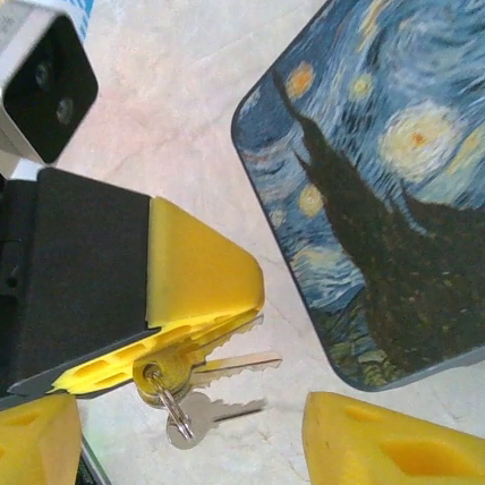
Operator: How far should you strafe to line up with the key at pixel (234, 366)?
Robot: 1.4 cm right
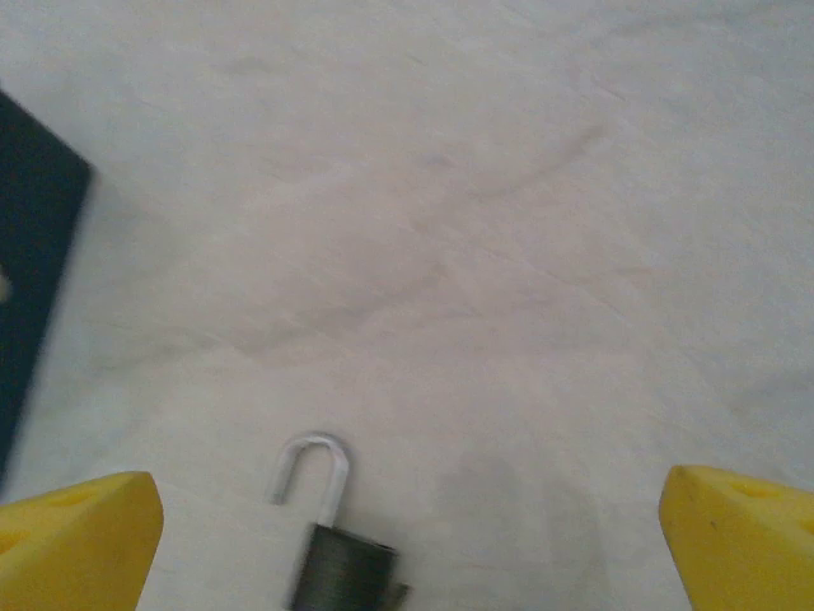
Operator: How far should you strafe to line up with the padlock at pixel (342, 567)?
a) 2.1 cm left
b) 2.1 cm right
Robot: a
